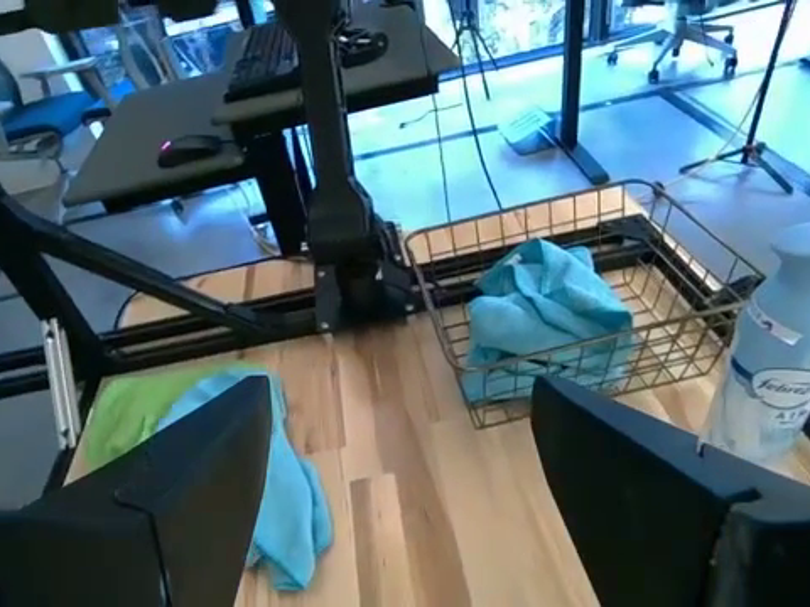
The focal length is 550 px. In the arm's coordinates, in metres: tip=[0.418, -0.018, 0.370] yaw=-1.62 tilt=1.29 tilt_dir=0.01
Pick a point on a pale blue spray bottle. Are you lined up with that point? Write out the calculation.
Pale blue spray bottle: at (797, 365)
Where the gripper would land if it went straight down: below the picture
Gap right in the picture ≈ 0.239 m
Gap up in the picture ≈ 0.185 m
Picture right, in the arm's axes = (cos(yaw), sin(yaw)) = (cos(-1.62), sin(-1.62)) = (-0.049, -0.999)
Picture up, in the arm's axes = (-sin(yaw), cos(yaw)) = (0.999, -0.049)
Move = gap right × picture right + gap up × picture up = 0.239 × (-0.049, -0.999) + 0.185 × (0.999, -0.049) = (0.173, -0.248) m
Target = tip + move = (0.418, -0.018) + (0.173, -0.248) = (0.591, -0.266) m
Length of the move = √(0.173² + (-0.248)²) = 0.302 m
Lined up (within 0.02 m)? 0.302 ≥ 0.02, so no
